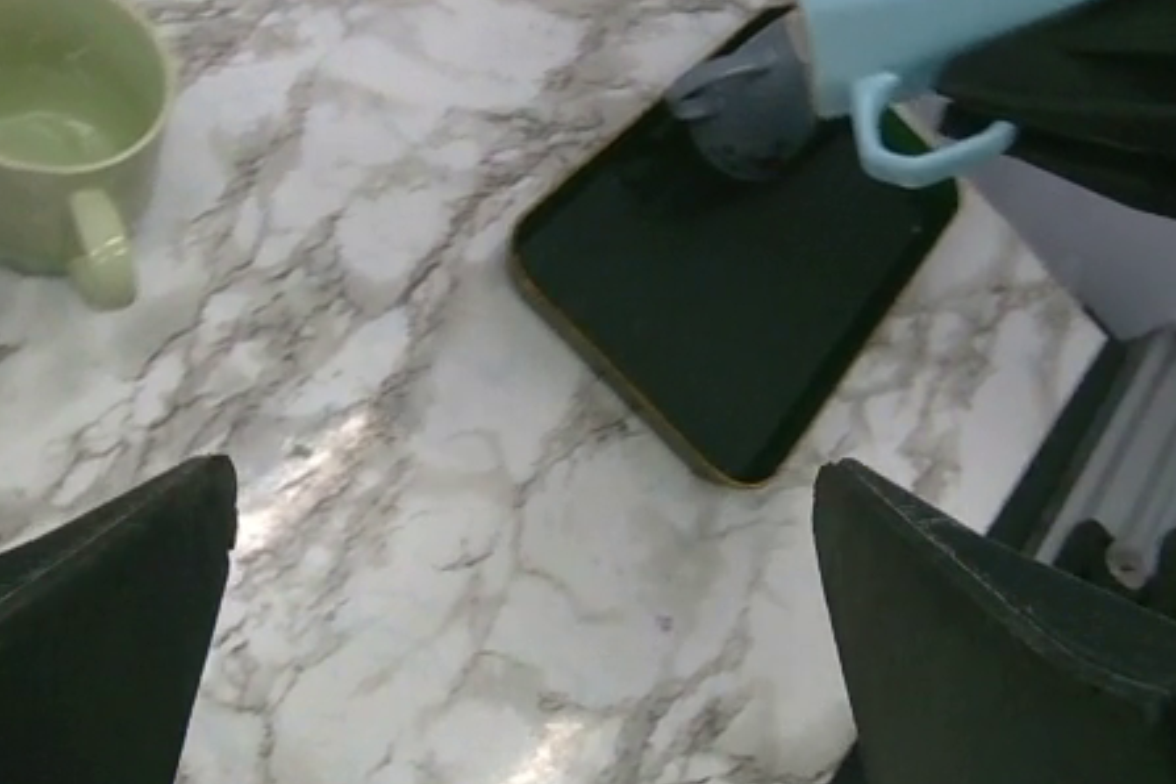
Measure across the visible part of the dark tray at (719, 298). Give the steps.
Real size ~ 18.9 cm
Edge pixels: (587, 163), (860, 351)
Size in the image = sqrt((860 - 587)**2 + (351 - 163)**2) = 331 px
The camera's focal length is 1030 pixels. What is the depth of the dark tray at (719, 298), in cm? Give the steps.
Distance = focal length * real size / size in the image = 1030 * 18.9 / 331 = 58.8 cm
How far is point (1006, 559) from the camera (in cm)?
10.3
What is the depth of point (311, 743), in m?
0.393
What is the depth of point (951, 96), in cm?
31.2
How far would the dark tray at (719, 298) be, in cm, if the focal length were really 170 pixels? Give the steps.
Distance = focal length * real size / size in the image = 170 * 18.9 / 331 = 9.7 cm
